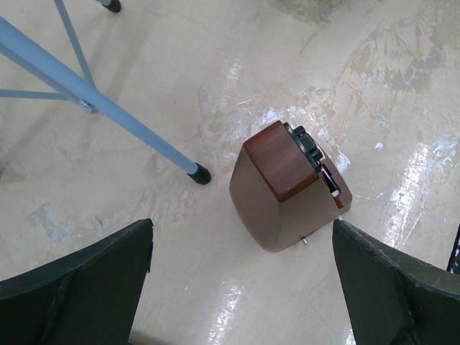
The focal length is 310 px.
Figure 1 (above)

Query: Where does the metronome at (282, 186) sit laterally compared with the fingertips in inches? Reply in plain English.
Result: Compared with the fingertips, the metronome at (282, 186) sits off to the side by 0.8 inches to the right.
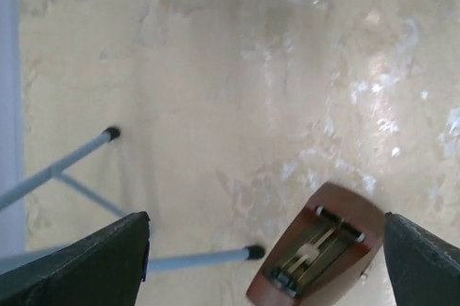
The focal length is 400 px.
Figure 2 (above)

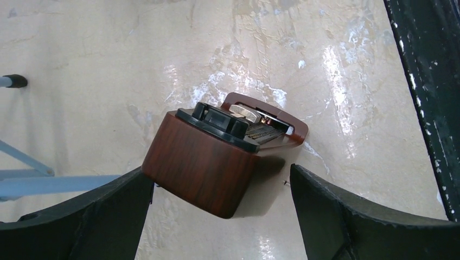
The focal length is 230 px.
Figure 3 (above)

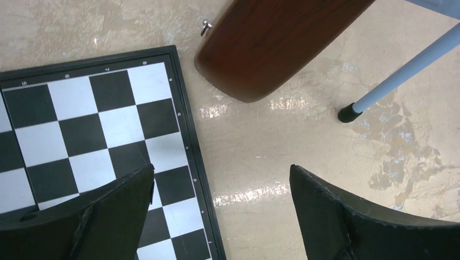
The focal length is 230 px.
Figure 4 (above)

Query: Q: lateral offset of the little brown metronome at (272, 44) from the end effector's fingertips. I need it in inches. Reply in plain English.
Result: The horizontal offset in the image from the tool tip to the little brown metronome at (272, 44) is 1.3 inches to the right.
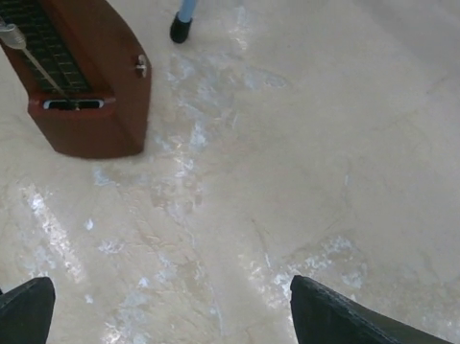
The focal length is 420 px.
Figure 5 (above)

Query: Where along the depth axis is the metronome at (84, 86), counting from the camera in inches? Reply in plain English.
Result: The metronome at (84, 86) appears at a camera distance of 12.9 inches.
